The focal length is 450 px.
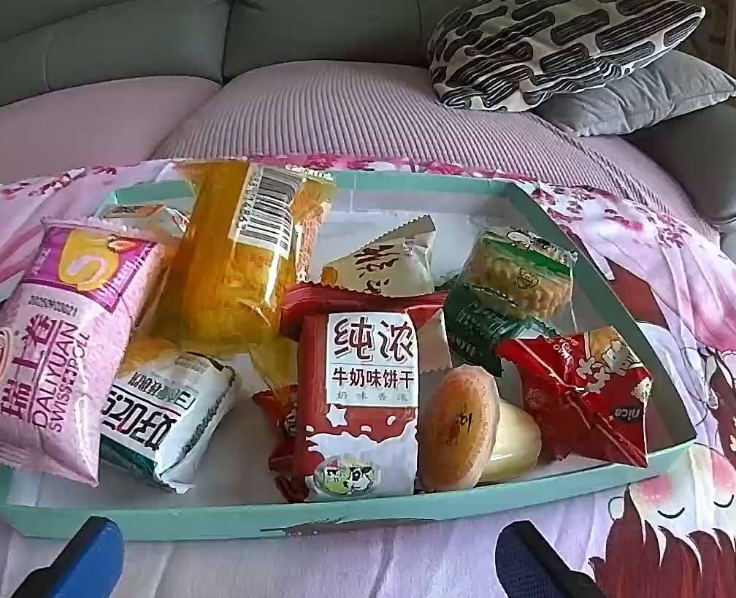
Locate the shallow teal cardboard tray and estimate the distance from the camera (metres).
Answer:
(189, 523), 0.119 metres

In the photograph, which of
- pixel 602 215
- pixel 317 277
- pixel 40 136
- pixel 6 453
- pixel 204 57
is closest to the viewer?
pixel 6 453

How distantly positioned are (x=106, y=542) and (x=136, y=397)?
0.243 feet

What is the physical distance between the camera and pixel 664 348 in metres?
0.25

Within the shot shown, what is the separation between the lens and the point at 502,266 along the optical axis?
195 mm

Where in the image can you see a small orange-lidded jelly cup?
(459, 437)

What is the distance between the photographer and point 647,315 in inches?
10.78

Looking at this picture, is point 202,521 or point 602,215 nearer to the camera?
point 202,521

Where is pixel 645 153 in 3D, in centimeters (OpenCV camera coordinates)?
(44.6, -25.3, 59.6)

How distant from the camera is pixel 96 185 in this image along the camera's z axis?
337mm

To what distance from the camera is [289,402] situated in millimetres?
163

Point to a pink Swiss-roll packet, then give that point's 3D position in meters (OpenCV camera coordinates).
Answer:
(47, 350), at (-0.098, 0.012, 0.113)

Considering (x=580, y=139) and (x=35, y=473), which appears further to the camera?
(x=580, y=139)

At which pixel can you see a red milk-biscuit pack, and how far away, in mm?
(357, 408), 140 mm

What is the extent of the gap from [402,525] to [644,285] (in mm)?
277

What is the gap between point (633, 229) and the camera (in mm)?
378

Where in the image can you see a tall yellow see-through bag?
(236,255)

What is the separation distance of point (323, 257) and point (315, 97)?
37.6cm

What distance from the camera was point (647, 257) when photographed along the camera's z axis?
343 mm

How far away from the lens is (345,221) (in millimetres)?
302

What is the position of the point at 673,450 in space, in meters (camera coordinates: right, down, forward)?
(0.132, 0.054, 0.150)

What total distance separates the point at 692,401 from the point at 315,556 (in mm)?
231
